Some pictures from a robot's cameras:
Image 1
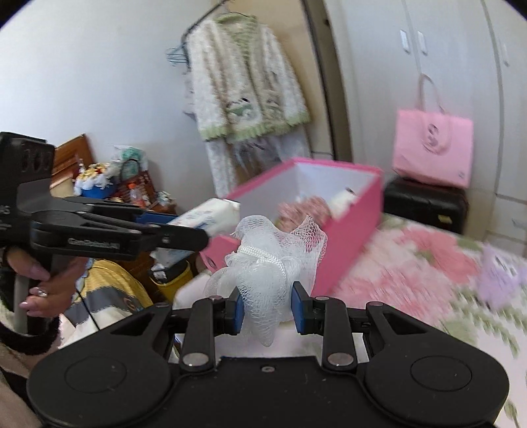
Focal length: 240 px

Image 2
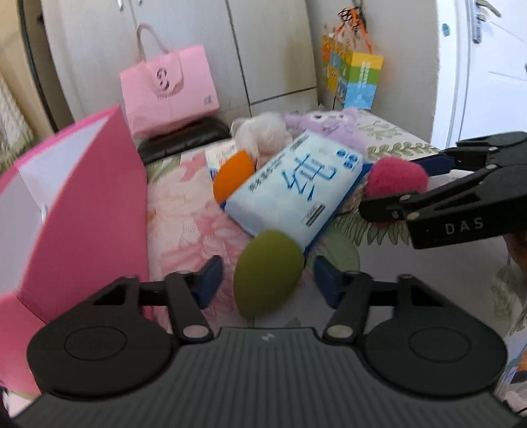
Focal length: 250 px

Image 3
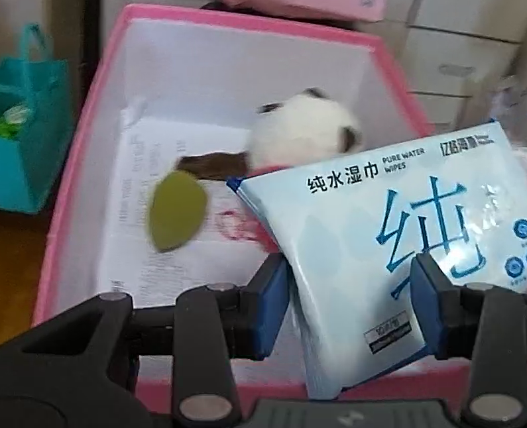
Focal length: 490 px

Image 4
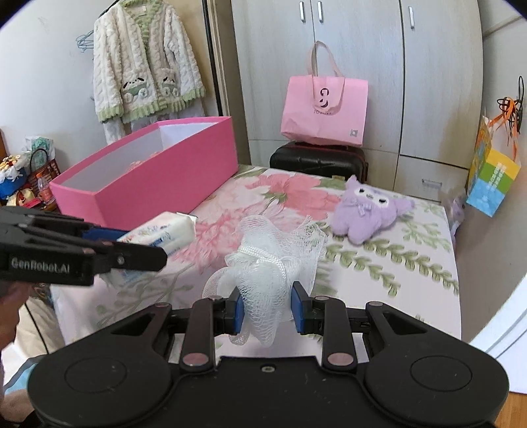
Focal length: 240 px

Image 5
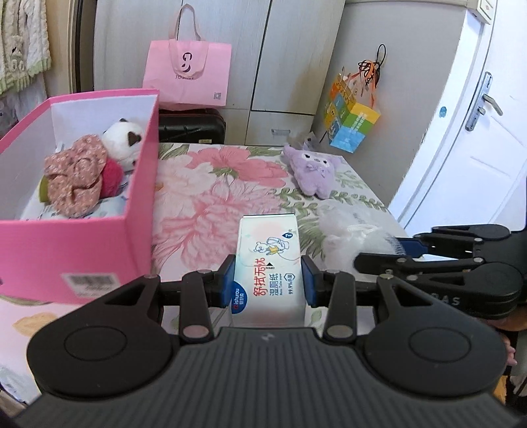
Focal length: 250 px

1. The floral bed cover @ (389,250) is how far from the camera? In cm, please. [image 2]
16.8
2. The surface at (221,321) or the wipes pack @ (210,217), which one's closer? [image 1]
surface at (221,321)
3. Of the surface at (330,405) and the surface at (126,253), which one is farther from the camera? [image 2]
surface at (126,253)
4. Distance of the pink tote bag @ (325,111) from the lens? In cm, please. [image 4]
79.4
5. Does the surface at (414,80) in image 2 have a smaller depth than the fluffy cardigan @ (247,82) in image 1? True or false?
true
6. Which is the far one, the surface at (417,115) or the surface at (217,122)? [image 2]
surface at (217,122)
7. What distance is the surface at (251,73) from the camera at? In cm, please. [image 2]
89.3
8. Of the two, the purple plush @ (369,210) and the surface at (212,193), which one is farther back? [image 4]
surface at (212,193)
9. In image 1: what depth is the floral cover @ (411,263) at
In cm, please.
34.0
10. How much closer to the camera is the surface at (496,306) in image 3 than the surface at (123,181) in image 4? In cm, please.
14.5
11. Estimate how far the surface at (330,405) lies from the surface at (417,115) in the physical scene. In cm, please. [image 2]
74.0
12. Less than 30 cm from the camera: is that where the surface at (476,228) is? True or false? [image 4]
false
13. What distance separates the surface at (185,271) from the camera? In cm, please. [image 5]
22.8
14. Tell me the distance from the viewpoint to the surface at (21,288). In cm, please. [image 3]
102.0
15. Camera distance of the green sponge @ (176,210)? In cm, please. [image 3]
31.4
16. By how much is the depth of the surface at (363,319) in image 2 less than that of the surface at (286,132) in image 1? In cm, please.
110.7
